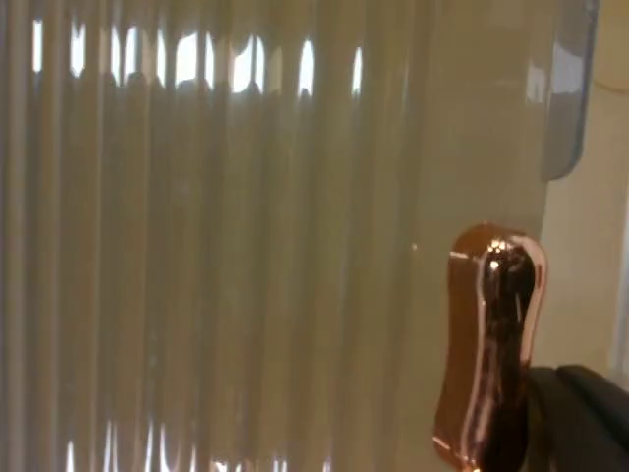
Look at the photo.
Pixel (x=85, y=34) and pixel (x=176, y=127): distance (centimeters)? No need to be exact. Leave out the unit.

8

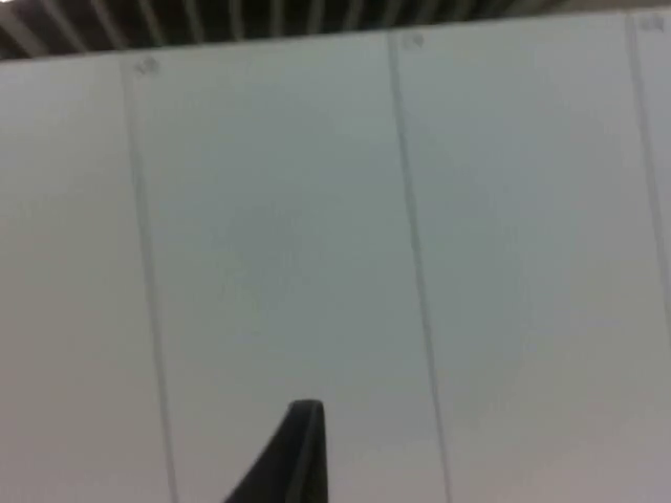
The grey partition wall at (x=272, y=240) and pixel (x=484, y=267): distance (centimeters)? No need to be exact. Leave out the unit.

32

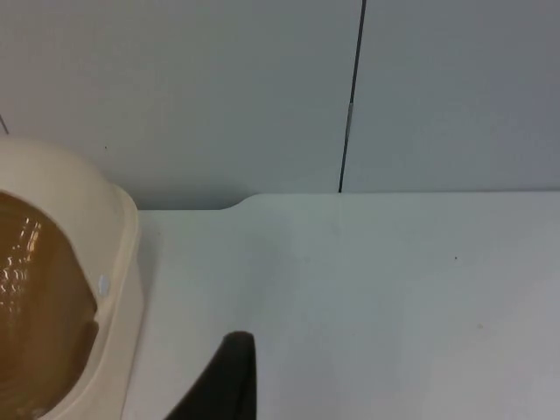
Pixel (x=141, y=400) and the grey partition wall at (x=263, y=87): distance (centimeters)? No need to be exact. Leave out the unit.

34

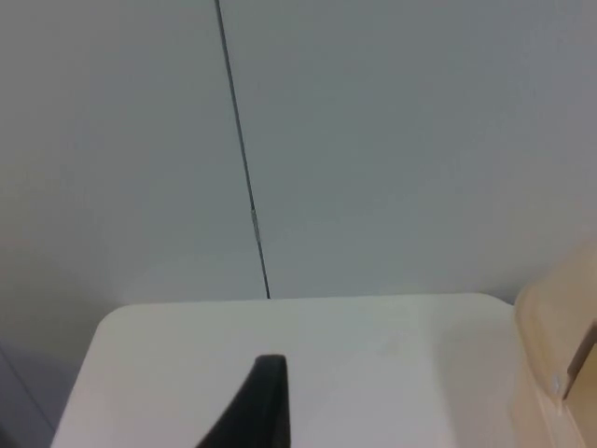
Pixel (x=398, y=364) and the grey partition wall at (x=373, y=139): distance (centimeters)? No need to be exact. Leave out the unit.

25

